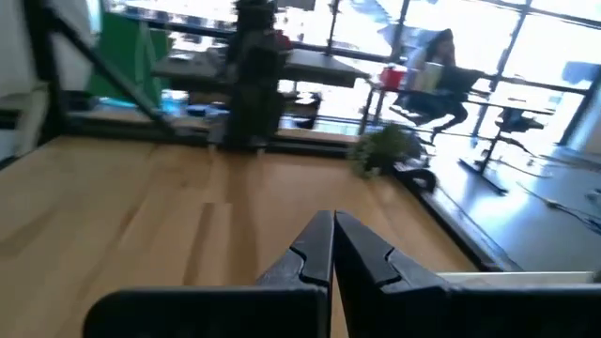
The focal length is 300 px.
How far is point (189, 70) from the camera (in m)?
1.064
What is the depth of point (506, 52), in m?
3.769
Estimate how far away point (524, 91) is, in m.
4.096
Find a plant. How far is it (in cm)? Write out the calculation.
Pixel: (380, 148)
Endpoints: (352, 162), (408, 139)
Size in the image = sqrt((408 - 352)**2 + (162 - 139)**2) = 61 px
True size ~ 13.0 cm
Depth = focal length * true size / size in the image = 300 * 13.0 / 61 = 63.9 cm
